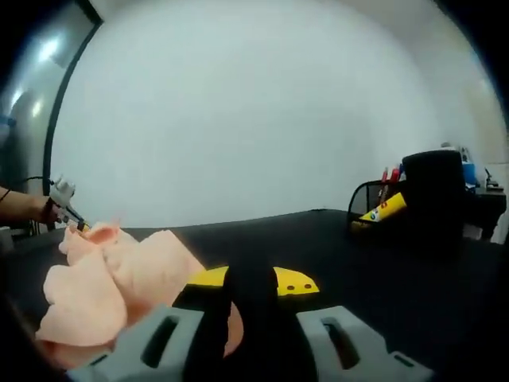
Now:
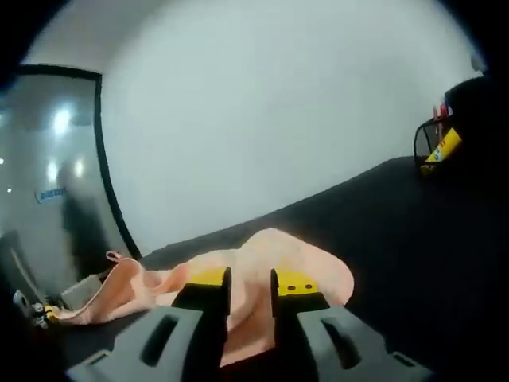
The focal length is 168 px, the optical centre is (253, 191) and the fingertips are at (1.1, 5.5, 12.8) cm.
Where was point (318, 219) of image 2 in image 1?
[218, 243]
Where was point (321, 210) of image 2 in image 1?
[227, 238]
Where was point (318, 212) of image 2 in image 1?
[221, 237]
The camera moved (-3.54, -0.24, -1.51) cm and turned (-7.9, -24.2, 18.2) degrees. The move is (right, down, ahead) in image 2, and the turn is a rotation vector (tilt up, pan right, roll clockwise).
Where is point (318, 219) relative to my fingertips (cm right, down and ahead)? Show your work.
In image 1: (218, 243)
Lens distortion: too large to triangulate
Depth by eye ≈ 31.5 cm
Right of the camera ≈ 13.0 cm
Down from the camera ≈ 5.6 cm
Offset = (right, down, depth) − fingertips = (13.0, 5.6, 31.5) − (1.1, 5.5, 12.8) = (11.9, 0.1, 18.7) cm
Would the fingertips close on that exact spot? no
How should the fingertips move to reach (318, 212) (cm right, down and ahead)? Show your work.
In image 1: (221, 237)
Lens distortion: too large to triangulate
Depth by eye ≈ 34.9 cm
Right of the camera ≈ 14.3 cm
Down from the camera ≈ 4.6 cm
Offset = (right, down, depth) − fingertips = (14.3, 4.6, 34.9) − (1.1, 5.5, 12.8) = (13.2, -0.9, 22.1) cm
Would the fingertips close on that exact spot? no
